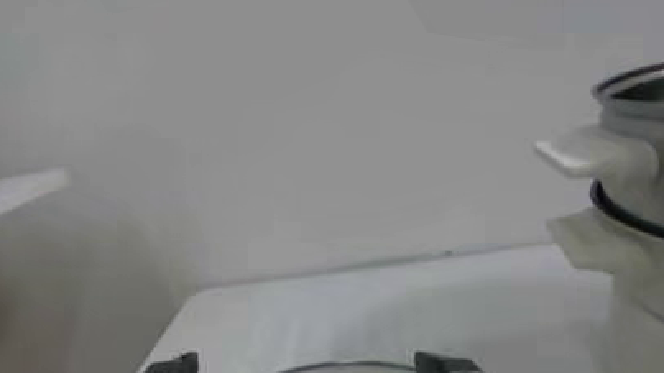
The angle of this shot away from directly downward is 77 degrees.
